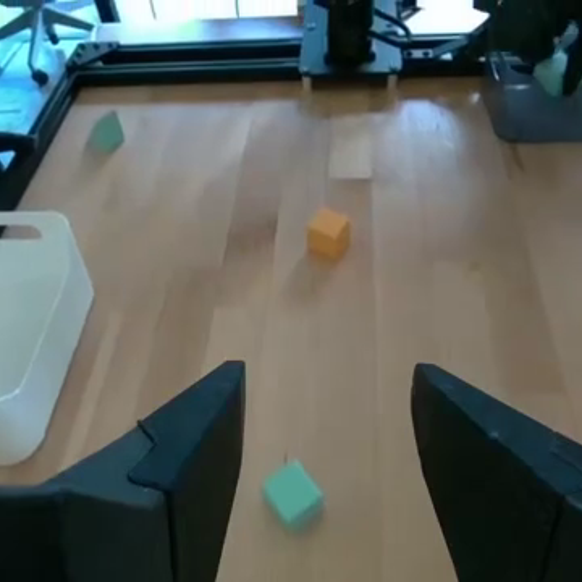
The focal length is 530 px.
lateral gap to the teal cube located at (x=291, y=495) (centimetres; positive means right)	-0.5
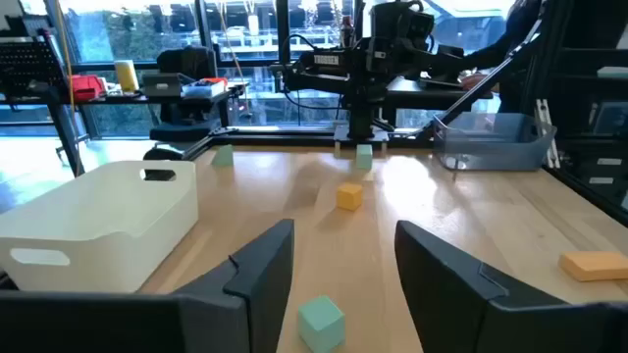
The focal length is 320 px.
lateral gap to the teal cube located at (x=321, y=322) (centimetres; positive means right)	-0.7
